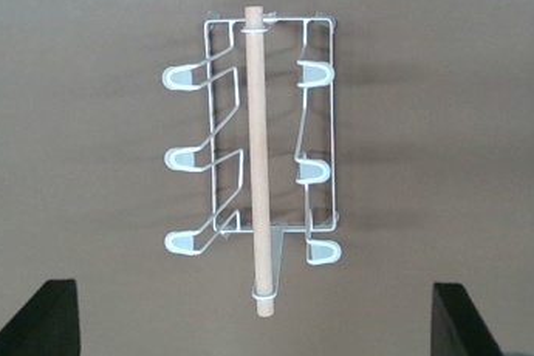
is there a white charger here no
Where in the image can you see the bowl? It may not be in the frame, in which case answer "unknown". unknown
